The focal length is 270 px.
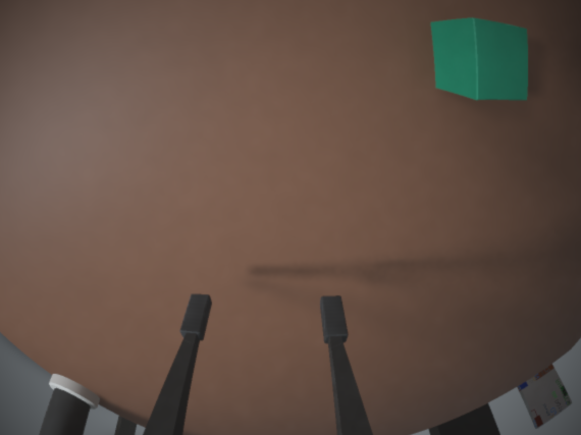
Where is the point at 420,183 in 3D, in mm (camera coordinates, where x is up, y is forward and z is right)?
(16, 118, 62)

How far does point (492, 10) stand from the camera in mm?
71

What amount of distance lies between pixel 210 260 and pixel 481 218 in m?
0.156

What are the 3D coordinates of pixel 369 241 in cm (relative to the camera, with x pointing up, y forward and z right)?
(-1.3, 13.5, 4.1)

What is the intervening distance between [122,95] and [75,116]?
28mm

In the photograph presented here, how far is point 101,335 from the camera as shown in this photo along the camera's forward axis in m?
0.179

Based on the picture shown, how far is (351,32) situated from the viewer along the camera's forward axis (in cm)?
8.2

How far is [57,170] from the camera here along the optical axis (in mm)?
101

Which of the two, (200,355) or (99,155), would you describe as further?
(200,355)

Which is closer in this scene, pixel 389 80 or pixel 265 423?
pixel 389 80

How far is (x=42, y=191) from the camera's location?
0.347ft

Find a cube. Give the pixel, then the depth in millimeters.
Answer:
(481, 58), 62 millimeters

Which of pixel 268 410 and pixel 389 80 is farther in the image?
pixel 268 410

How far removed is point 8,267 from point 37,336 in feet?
0.415

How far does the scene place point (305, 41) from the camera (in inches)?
3.30

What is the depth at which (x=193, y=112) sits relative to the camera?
96 millimetres

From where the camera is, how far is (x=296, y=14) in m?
0.078

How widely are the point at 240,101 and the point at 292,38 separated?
31mm
